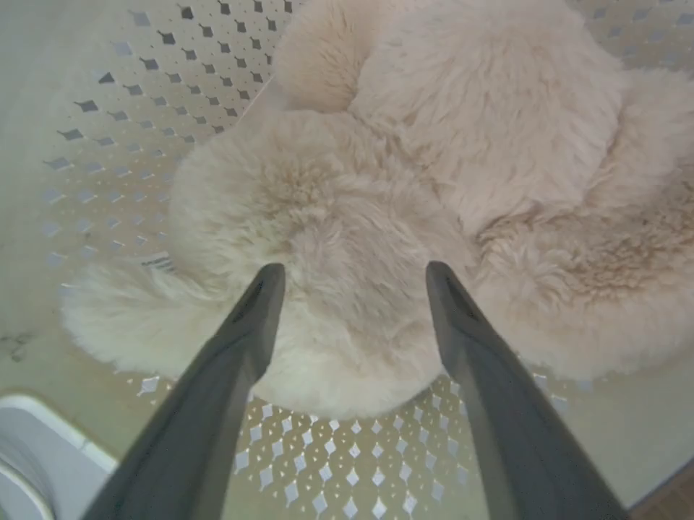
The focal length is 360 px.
Q: Depth of pixel (x=95, y=437) from the viewer?
A: 137mm
Q: Locate the basket and estimate the distance from the camera (millimeters).
A: (x=125, y=107), 157mm
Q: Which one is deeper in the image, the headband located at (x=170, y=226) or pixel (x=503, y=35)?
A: no headband in view
Q: please estimate depth for the plush laundry located at (x=486, y=145)
A: 132mm
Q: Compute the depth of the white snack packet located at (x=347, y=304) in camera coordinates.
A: not in view
Q: does the camera sit more than 100mm from pixel (x=376, y=310)
A: yes
